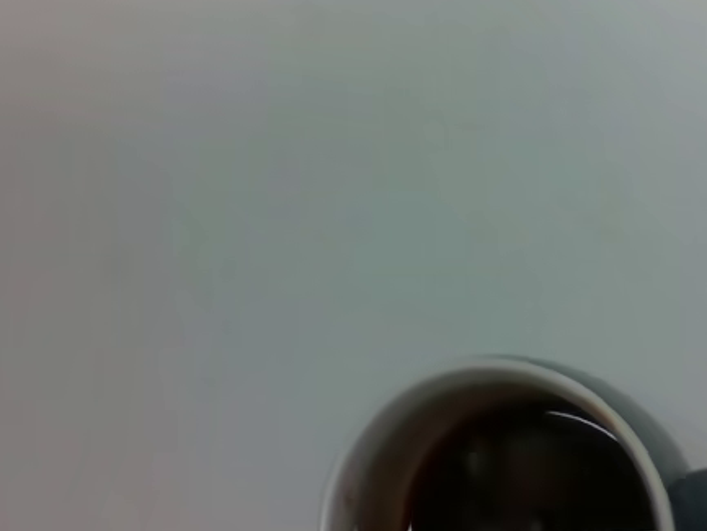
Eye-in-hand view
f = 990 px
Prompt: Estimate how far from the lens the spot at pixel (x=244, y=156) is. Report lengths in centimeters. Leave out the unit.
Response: 37.4

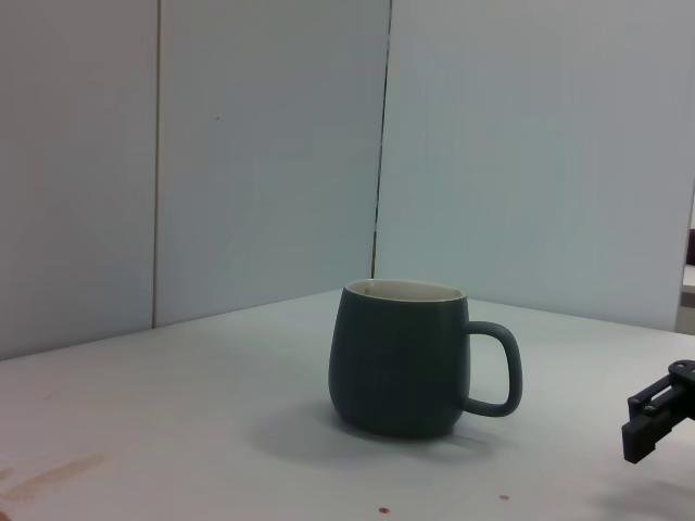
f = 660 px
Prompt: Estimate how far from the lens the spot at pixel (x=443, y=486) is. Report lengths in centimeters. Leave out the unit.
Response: 35.5

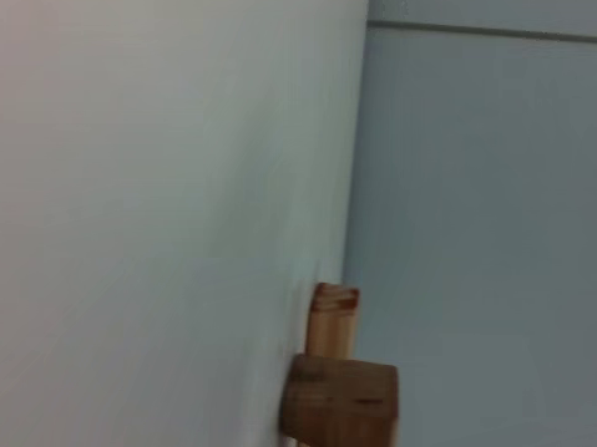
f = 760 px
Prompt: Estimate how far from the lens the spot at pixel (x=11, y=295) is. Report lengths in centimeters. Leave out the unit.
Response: 4.8

